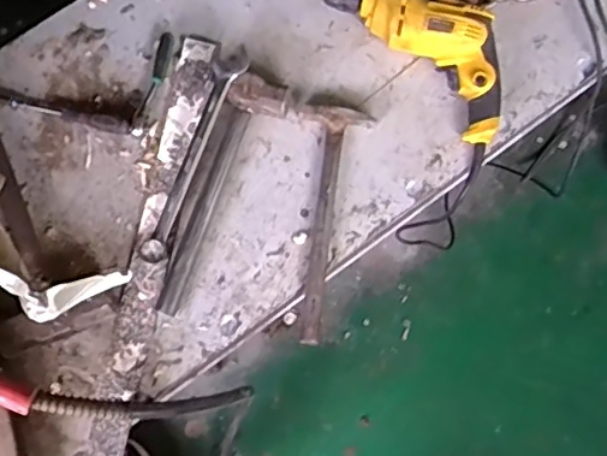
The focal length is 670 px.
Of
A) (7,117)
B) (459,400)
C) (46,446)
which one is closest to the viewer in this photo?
(46,446)

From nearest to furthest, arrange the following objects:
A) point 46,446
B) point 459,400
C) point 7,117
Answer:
1. point 46,446
2. point 7,117
3. point 459,400

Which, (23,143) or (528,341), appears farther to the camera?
(528,341)

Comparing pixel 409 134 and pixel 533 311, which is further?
pixel 533 311

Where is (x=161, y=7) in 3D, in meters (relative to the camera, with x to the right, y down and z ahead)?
(-0.190, -0.295, 0.904)

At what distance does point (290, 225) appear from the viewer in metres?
0.850

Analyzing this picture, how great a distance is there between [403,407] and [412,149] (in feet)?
2.054

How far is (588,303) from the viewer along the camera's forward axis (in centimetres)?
134.3

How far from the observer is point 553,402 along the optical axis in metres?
1.323

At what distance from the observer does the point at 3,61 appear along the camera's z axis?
0.891 metres

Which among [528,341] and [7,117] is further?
[528,341]

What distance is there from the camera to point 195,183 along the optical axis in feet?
2.774

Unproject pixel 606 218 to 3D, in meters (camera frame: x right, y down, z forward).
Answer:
(0.626, -0.020, 1.386)

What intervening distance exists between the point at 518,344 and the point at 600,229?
11.57 inches

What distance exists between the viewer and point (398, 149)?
87.7 cm

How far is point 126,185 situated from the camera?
85.8 centimetres

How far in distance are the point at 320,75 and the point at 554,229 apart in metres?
0.728

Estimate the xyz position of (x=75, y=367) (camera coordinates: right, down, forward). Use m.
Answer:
(-0.274, 0.168, 0.809)

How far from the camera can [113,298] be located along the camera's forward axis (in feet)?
2.615

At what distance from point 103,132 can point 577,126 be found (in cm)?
102.6

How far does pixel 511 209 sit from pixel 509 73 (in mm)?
531

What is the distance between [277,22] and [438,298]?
68.5 cm

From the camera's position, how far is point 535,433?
4.183ft
